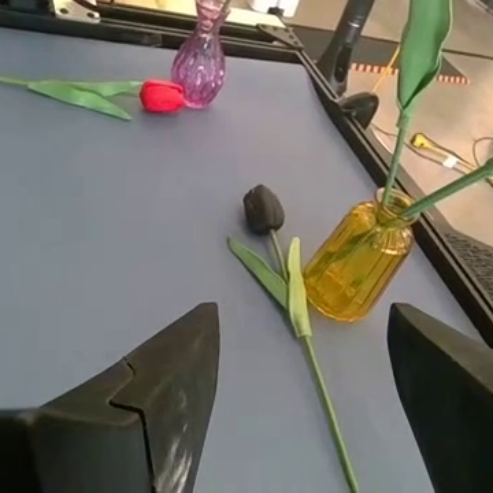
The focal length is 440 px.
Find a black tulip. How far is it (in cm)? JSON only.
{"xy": [263, 210], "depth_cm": 39.8}
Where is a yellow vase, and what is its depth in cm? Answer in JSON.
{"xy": [360, 255], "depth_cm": 34.1}
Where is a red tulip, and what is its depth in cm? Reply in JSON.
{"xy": [163, 100], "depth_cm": 48.3}
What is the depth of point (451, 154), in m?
2.65
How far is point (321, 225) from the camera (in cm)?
45.0
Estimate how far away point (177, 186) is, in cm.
42.3
